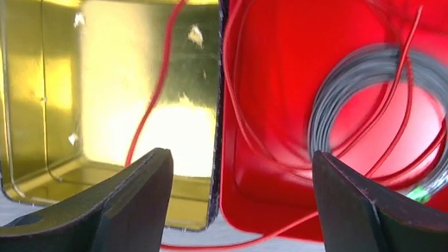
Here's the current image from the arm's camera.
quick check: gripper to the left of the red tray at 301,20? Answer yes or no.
Yes.

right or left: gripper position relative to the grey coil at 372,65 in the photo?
left

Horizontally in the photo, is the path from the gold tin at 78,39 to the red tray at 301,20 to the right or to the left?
right

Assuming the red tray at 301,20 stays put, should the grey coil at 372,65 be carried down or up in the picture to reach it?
up

